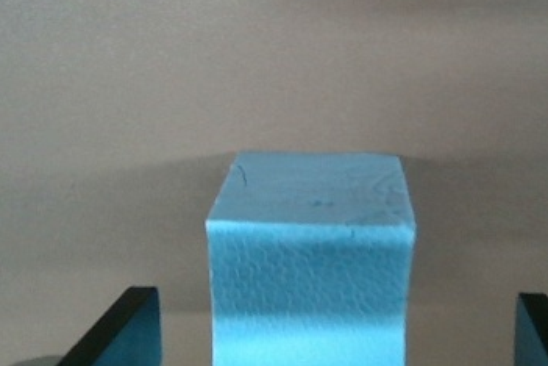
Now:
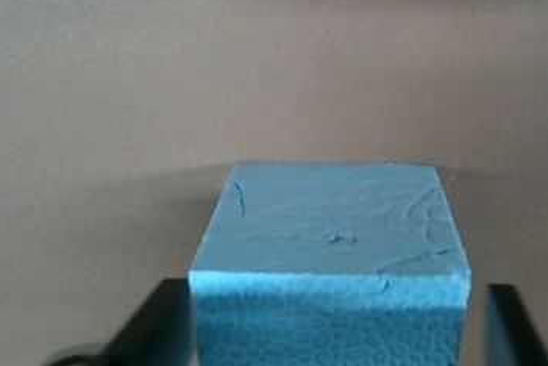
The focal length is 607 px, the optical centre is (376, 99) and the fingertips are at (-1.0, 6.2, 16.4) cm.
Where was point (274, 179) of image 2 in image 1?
[269, 163]
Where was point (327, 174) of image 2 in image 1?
[311, 160]
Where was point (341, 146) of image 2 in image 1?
[324, 138]
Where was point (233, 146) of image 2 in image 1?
[237, 138]
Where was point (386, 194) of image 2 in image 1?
[357, 174]
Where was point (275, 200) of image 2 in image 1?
[270, 178]
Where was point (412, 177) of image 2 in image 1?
[379, 163]
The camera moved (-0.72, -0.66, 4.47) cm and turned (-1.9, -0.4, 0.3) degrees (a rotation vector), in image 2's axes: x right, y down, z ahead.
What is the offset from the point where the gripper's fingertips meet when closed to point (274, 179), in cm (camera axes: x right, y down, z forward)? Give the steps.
In image 1: (269, 163)
Lens distortion: small
With the camera's turn undone = (269, 163) rotated by (1.9, 0.4, -0.3) degrees = (274, 143)
Disparity in y = 143 − 179 = -36 px
Pixels from centre = 143 − 99 = 44 px
Depth = (focal length × move down − pixels from centre × move ahead) ÷ disparity = (607 × (-0.66) − 44 × 4.47) ÷ (-36) = (-400.62 − 196.68) ÷ (-36) = -597.3 ÷ (-36) = 16.6 cm
Right of the camera = (x − centre x) × depth ÷ focal length = (274 − 376) × 16.6 ÷ 607 = -2.8 cm
Down from the camera = (y − centre y) × depth ÷ focal length = (179 − 99) × 16.6 ÷ 607 = 2.2 cm
Offset = (right, down, depth) − fingertips = (-2.8, 2.2, 16.6) − (-1.0, 6.2, 16.4) = (-1.8, -4.0, 0.2) cm
Between the fingers? no
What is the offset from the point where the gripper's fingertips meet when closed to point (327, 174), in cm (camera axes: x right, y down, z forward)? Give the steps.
In image 1: (311, 160)
Lens distortion: small
With the camera's turn undone = (311, 160) rotated by (1.9, 0.4, -0.3) degrees = (316, 140)
Disparity in y = 140 − 174 = -34 px
Pixels from centre = 140 − 99 = 41 px
Depth = (focal length × move down − pixels from centre × move ahead) ÷ disparity = (607 × (-0.66) − 41 × 4.47) ÷ (-34) = (-400.62 − 183.27) ÷ (-34) = -583.89 ÷ (-34) = 17.2 cm
Right of the camera = (x − centre x) × depth ÷ focal length = (327 − 376) × 17.2 ÷ 607 = -1.4 cm
Down from the camera = (y − centre y) × depth ÷ focal length = (174 − 99) × 17.2 ÷ 607 = 2.1 cm
Offset = (right, down, depth) − fingertips = (-1.4, 2.1, 17.2) − (-1.0, 6.2, 16.4) = (-0.4, -4.1, 0.8) cm
Between the fingers? no
